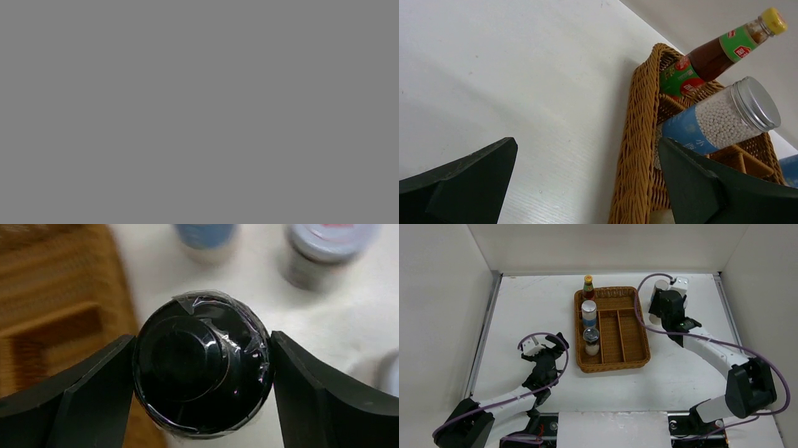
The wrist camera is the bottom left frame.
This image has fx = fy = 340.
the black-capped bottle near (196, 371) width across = 0.051 m
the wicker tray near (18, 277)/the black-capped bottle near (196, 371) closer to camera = The black-capped bottle
